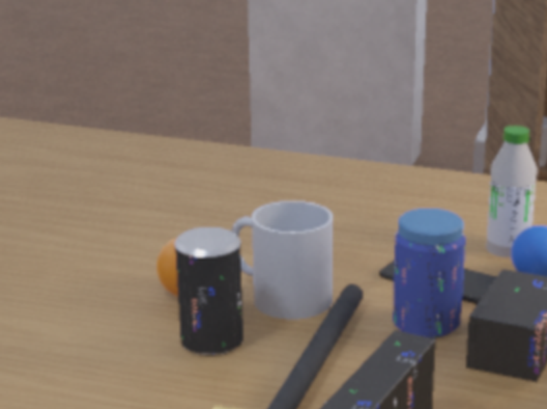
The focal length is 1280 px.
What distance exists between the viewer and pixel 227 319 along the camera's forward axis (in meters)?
1.333

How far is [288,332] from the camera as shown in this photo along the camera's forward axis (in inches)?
54.86

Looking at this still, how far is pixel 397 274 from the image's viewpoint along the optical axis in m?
1.367

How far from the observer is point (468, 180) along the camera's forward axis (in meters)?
1.801

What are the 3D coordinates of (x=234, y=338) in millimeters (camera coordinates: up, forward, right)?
(-140, 1348, -40)

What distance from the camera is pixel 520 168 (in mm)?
1520

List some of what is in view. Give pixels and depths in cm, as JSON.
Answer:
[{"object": "can", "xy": [209, 292], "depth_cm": 131.5}, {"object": "jar", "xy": [428, 272], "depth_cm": 133.8}, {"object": "mug", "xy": [290, 259], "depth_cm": 139.4}, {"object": "hammer", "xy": [294, 384], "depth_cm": 124.3}]

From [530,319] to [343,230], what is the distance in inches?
16.19

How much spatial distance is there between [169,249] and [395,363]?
38.0 cm

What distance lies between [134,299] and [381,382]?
1.414 ft

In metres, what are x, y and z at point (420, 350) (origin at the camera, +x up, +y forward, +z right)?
(-0.135, 1.178, 0.135)

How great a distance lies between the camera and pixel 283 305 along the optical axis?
1.418m

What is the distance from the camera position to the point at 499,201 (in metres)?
1.540

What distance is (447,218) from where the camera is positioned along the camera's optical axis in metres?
1.357
